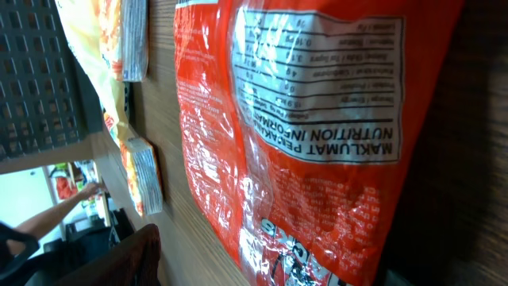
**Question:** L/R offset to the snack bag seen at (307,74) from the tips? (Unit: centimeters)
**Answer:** 1.2 cm right

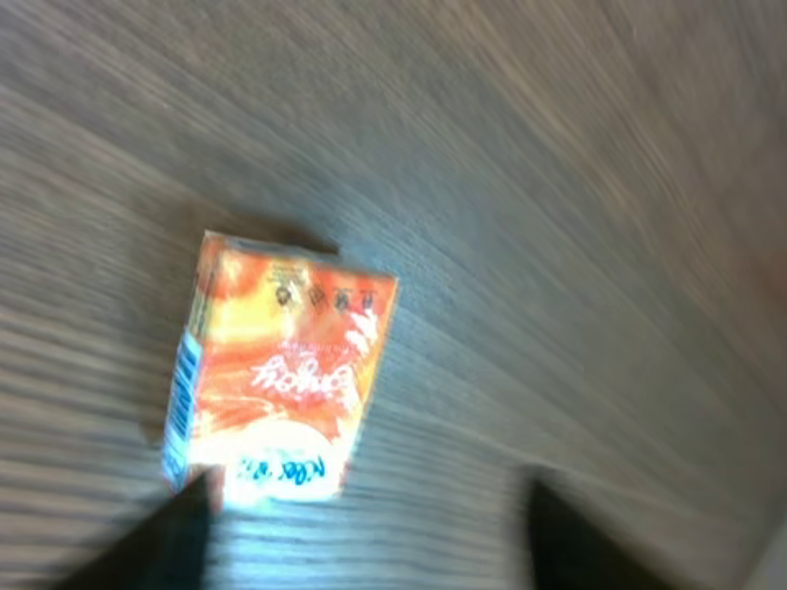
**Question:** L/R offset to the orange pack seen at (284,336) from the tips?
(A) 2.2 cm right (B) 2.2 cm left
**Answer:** (B) 2.2 cm left

